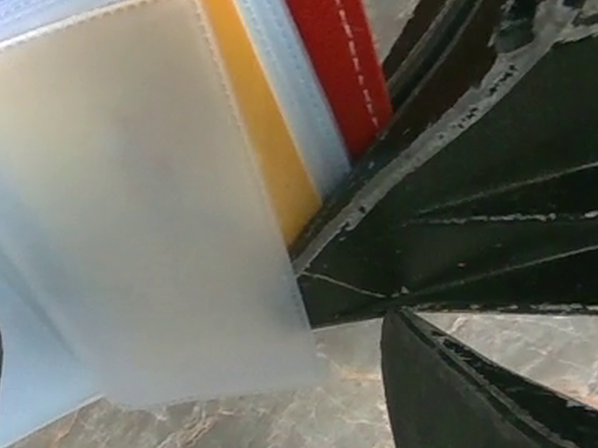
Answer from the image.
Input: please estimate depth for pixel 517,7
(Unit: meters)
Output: Approximately 0.103 meters.
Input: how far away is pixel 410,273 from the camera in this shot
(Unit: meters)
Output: It's 0.144 meters away.
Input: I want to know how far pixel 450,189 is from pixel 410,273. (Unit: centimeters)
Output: Roughly 2.1 centimeters.
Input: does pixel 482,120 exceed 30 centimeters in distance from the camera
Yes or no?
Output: no
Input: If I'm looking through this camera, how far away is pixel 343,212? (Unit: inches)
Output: Its depth is about 5.2 inches.
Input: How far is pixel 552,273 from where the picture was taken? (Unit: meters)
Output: Depth: 0.141 meters.
